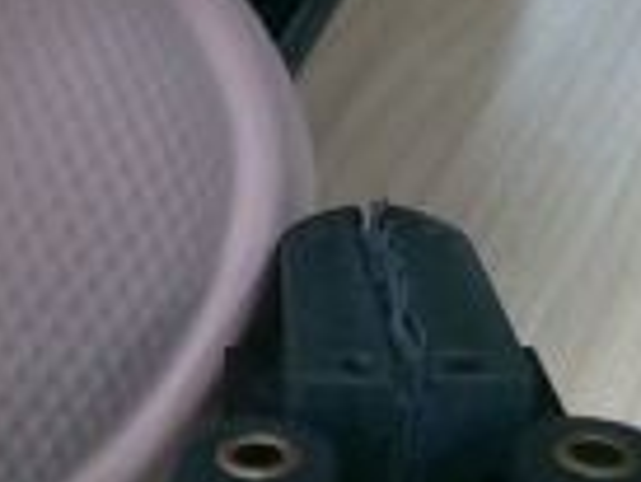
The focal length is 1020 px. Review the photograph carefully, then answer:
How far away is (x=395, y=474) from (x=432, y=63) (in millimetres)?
157

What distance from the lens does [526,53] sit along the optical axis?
0.22 metres

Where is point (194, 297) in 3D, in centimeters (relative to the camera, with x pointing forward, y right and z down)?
(10.8, -1.4, 0.6)

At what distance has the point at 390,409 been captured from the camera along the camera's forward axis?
81mm

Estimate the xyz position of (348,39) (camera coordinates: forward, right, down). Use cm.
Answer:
(23.0, 0.6, -4.5)

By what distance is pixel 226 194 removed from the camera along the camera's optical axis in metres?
0.11

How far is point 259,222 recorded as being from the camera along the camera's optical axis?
0.11 metres

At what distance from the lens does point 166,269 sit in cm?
10.7

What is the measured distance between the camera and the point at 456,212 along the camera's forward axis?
0.21 m

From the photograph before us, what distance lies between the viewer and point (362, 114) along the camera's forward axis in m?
0.22

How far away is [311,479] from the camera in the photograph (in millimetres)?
71

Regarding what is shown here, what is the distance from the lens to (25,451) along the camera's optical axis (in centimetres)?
9.8

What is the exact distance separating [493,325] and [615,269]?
0.413 ft

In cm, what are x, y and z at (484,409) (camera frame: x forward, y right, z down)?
(8.1, 1.3, 1.3)
